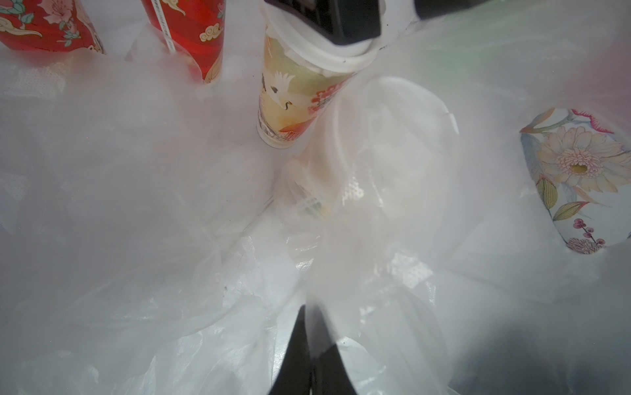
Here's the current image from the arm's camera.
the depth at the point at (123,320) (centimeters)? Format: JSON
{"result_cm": 20.7}

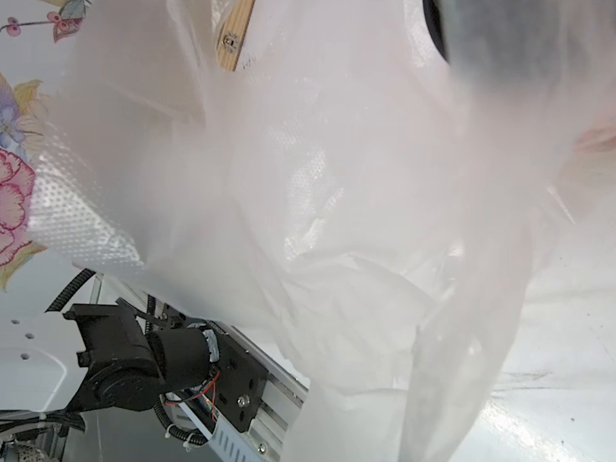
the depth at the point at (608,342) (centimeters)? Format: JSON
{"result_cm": 23.7}

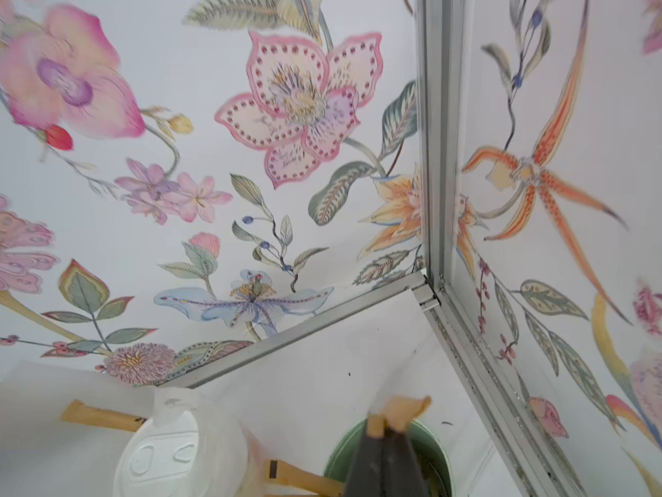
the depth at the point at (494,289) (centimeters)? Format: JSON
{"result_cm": 40.6}

